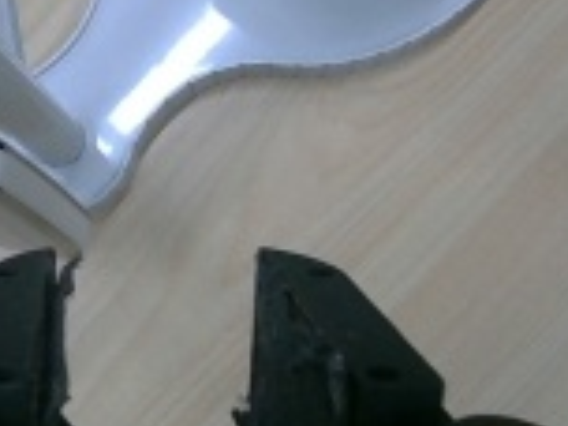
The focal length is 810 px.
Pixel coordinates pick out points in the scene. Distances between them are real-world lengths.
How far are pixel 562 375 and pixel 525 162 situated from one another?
7.9cm

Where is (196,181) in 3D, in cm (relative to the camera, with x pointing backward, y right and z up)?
(-32.0, -3.5, 1.2)

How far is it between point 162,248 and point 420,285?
0.098m

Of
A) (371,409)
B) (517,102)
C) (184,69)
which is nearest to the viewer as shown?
(371,409)

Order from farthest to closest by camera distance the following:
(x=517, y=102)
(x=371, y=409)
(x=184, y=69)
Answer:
(x=517, y=102) > (x=184, y=69) > (x=371, y=409)

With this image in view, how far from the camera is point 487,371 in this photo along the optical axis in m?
0.321

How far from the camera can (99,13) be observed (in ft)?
1.016

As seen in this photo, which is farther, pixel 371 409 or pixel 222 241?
pixel 222 241

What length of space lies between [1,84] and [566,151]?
0.217 m

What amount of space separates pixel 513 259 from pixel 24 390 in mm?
274

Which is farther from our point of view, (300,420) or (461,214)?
(461,214)

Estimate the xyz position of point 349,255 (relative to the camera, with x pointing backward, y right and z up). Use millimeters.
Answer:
(-321, 23, -17)

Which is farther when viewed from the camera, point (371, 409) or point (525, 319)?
point (525, 319)

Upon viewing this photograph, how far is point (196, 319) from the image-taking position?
12.40 inches

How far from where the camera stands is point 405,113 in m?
0.327

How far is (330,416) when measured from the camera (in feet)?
0.263

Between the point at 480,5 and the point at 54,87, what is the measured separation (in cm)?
16.3

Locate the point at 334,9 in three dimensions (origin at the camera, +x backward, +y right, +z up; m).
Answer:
(-0.314, 0.016, 0.074)

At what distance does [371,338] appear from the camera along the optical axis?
0.279 feet

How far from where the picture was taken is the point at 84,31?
12.14 inches

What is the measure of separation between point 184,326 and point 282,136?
8.3cm

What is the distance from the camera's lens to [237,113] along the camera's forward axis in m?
0.323

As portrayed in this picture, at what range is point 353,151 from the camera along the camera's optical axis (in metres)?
0.324
